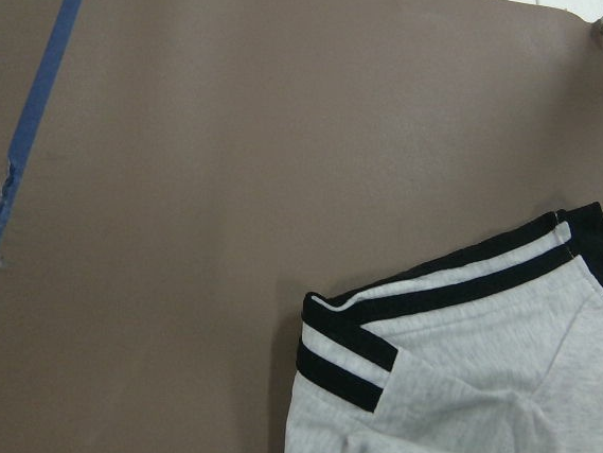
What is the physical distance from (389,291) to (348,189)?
0.062 meters

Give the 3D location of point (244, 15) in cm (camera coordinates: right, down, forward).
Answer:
(-3.6, -13.2, 31.0)

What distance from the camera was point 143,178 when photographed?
25.8 centimetres

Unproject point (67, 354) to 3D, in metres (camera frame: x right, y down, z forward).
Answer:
(-0.104, 0.057, 0.222)

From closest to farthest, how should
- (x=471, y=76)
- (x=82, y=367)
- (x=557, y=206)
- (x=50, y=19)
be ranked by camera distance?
(x=82, y=367), (x=50, y=19), (x=557, y=206), (x=471, y=76)

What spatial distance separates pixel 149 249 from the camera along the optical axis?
9.68 inches

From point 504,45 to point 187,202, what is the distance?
0.828 feet

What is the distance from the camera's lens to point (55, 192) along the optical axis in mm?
247

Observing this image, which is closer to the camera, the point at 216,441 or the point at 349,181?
the point at 216,441

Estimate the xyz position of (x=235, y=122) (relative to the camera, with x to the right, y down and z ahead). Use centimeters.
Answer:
(-3.7, -5.9, 28.2)

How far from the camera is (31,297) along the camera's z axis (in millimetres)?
227

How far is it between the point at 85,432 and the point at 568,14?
422 mm

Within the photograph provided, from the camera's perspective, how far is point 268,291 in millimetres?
251

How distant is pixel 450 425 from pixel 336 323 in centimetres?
7.7

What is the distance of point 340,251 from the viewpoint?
26.6cm

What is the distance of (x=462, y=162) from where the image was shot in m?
0.304

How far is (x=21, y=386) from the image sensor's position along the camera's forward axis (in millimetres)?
214

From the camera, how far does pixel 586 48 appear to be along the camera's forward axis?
0.365 metres

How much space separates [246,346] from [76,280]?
85 millimetres

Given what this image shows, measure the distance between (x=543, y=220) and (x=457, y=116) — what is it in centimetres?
8.4

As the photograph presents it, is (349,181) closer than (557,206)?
Yes

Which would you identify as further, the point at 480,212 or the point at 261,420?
the point at 480,212

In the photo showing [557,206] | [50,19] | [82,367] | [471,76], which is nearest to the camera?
[82,367]
